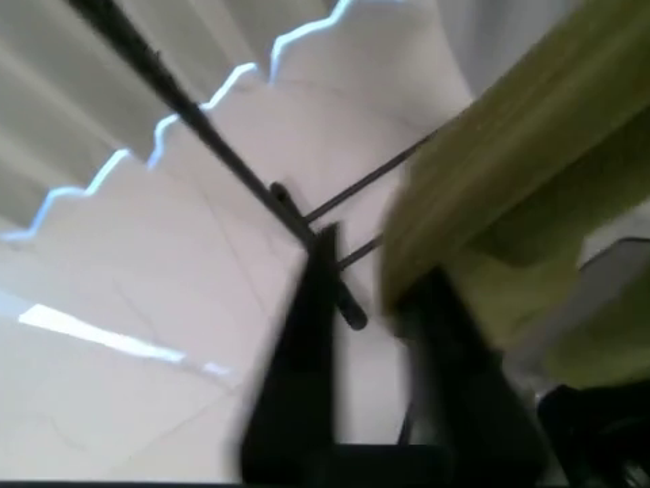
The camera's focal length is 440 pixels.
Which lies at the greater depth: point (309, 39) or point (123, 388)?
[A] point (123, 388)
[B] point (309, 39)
B
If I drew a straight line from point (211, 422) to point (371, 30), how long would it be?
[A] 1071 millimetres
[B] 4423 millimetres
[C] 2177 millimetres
A
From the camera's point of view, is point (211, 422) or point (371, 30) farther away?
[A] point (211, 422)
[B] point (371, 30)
B
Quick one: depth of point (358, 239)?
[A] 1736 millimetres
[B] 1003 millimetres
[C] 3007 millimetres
B
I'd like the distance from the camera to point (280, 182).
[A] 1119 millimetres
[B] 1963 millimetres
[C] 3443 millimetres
A
